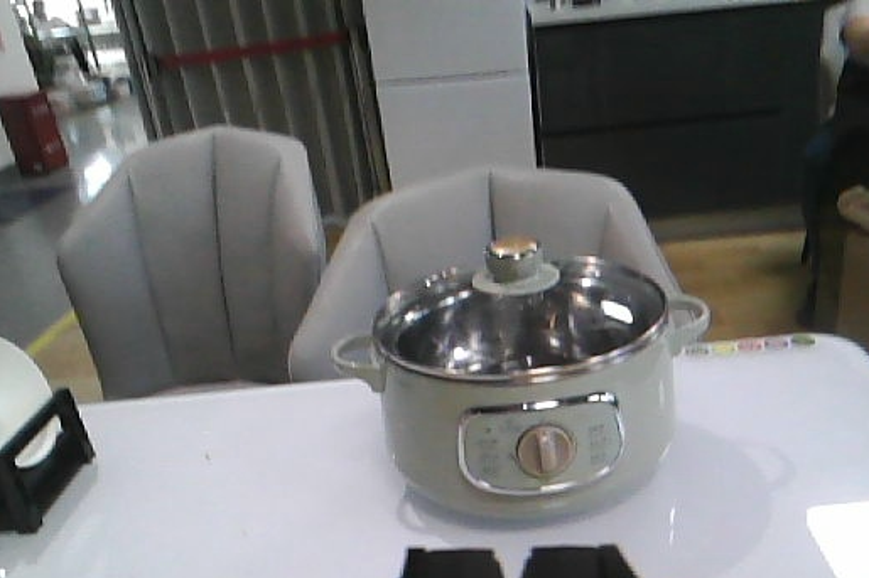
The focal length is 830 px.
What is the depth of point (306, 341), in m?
0.952
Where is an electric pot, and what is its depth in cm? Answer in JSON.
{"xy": [518, 371], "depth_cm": 57.7}
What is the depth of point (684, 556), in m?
0.608
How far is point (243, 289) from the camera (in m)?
1.494
